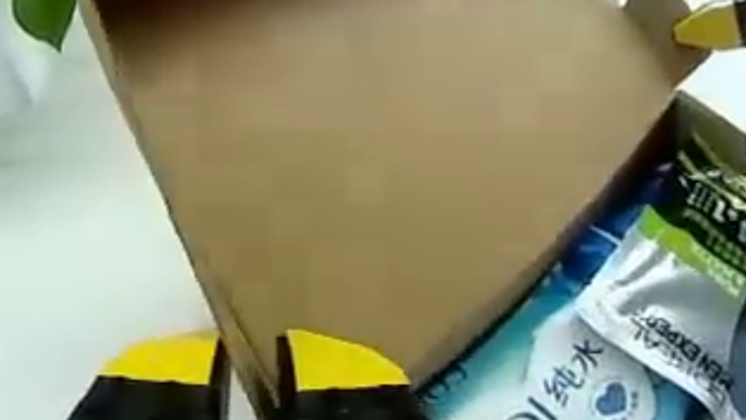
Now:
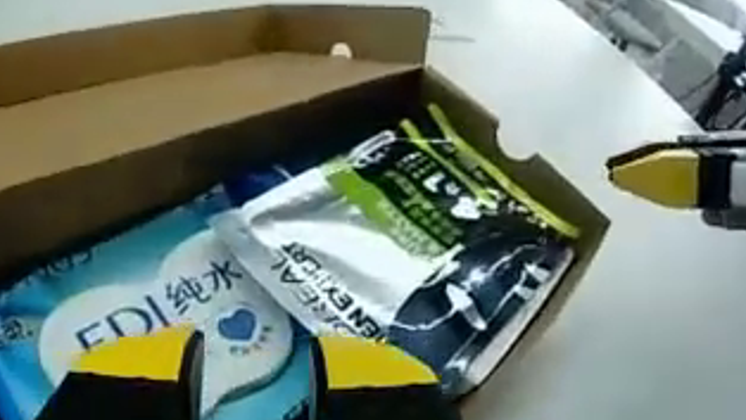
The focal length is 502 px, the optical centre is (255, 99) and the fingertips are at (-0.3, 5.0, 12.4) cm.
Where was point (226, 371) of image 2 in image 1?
out of view
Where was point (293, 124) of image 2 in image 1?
[612, 184]
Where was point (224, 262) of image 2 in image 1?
[584, 341]
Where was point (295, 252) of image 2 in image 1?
[647, 317]
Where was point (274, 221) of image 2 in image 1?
[621, 290]
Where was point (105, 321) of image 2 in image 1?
out of view
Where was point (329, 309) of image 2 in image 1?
[685, 362]
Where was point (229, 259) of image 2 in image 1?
[589, 338]
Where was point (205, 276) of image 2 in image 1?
[573, 361]
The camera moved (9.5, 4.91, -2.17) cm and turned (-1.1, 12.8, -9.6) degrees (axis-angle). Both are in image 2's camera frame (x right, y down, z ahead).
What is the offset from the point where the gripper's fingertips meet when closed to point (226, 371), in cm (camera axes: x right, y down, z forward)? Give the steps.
Match in image 1: out of view, so can't triangulate
Depth by eye ≈ 17.0 cm
Right of the camera ≈ -1.1 cm
Down from the camera ≈ 10.3 cm
Offset = (right, down, depth) - fingertips = (-1.1, 10.3, 17.0) - (-0.3, 5.0, 12.4) = (-0.8, 5.3, 4.6) cm
Between the fingers? no
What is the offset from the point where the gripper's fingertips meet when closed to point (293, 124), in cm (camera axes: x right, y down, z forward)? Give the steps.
Match in image 1: (612, 184)
Lens distortion: too large to triangulate
Depth by eye ≈ 24.8 cm
Right of the camera = (x - centre x) · depth / focal length = (293 - 255) · 24.8 / 502 = 1.9 cm
Down from the camera = (y - centre y) · depth / focal length = (124 - 99) · 24.8 / 502 = 1.2 cm
Offset = (right, down, depth) - fingertips = (1.9, 1.2, 24.8) - (-0.3, 5.0, 12.4) = (2.2, -3.8, 12.4) cm
Between the fingers? no
